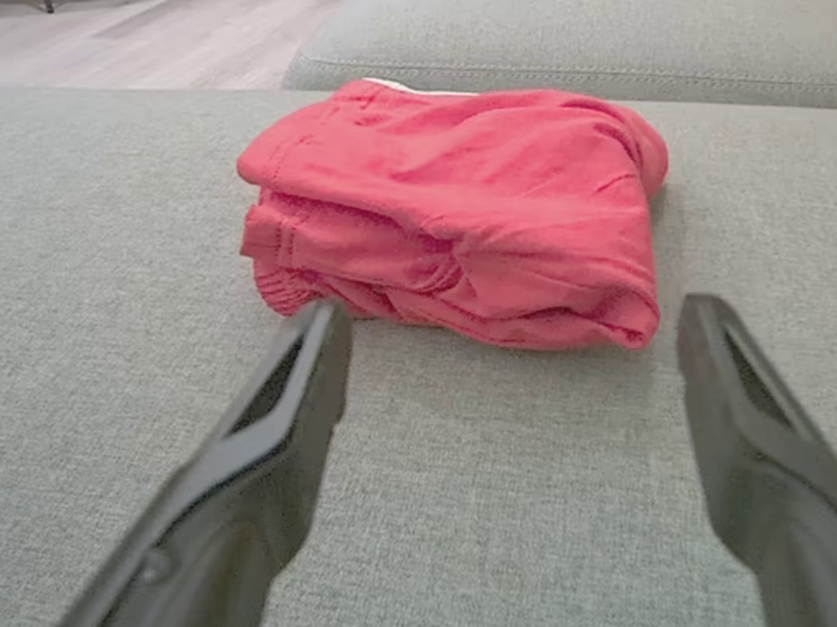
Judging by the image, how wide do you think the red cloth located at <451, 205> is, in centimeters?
About 13.8 centimeters, judging by the image.
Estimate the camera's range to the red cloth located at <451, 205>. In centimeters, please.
27.0 centimeters or so.
